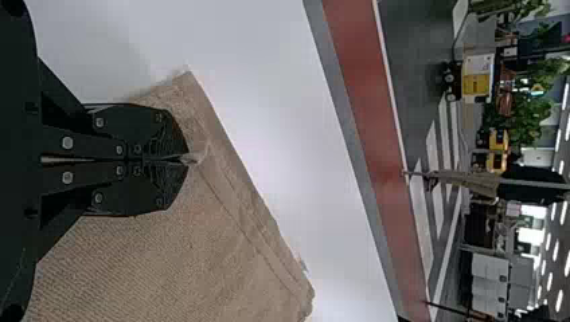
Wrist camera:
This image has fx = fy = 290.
Which is the closer of the two, the towel at x=202, y=235 or pixel x=389, y=197?
The towel at x=202, y=235
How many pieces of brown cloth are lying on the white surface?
One
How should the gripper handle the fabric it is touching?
Pinch it gently by an edge and lift slowly so it doesn't bunch up or slip.
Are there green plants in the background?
Yes, there are
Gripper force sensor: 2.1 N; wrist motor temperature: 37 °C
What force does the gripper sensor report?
2.1 N
